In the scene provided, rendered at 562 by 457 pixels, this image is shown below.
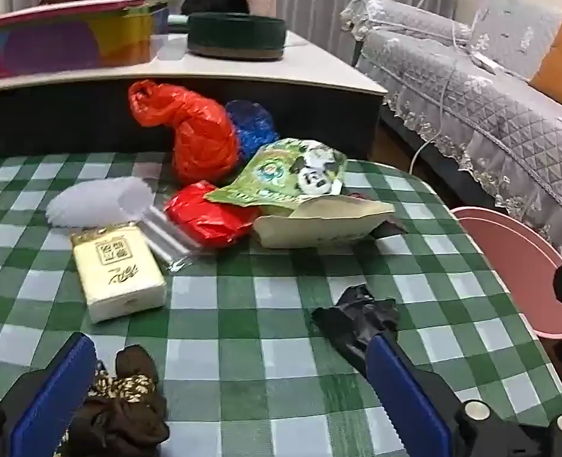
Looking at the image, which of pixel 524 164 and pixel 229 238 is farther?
pixel 524 164

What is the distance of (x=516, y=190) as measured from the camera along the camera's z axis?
754mm

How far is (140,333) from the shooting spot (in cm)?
21.5

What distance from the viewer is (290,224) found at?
257 millimetres

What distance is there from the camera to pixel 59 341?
194mm

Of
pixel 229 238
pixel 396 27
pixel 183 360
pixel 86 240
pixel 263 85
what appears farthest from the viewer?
pixel 396 27

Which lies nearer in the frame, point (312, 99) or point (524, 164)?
point (312, 99)

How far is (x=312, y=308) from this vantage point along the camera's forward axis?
10.14 inches

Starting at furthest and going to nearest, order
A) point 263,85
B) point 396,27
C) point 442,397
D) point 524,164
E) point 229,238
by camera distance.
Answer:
point 396,27, point 524,164, point 263,85, point 229,238, point 442,397

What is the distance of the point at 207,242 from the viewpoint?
27.1 cm

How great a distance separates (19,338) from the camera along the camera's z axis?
18.7 cm

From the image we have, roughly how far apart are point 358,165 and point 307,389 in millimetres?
314

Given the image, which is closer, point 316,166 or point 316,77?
point 316,166

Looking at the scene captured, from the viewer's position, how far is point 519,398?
208mm

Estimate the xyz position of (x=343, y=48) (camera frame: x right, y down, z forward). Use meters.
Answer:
(0.426, -1.140, 2.104)

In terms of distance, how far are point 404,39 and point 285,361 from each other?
5.062 feet

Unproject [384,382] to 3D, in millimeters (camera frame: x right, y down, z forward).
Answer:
(30, 43, 94)

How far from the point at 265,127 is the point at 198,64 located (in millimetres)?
128

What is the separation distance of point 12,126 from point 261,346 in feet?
1.298

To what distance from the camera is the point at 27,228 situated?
0.892 ft

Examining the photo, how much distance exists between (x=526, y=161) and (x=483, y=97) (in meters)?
0.243

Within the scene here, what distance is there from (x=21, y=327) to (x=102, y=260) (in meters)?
0.077

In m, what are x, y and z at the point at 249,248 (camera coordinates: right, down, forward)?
(-0.026, 0.016, 0.300)
